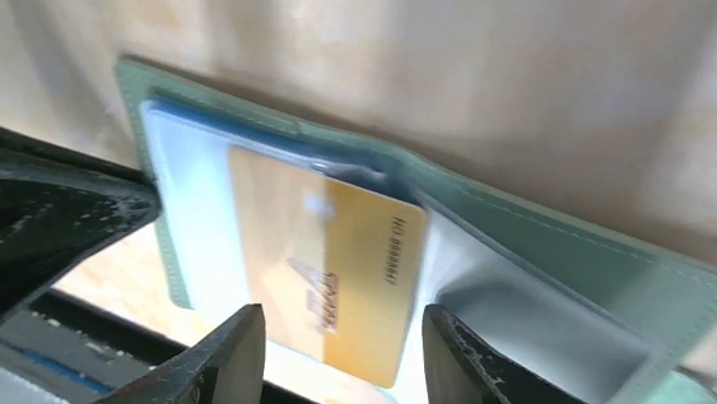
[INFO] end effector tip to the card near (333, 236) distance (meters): 0.021
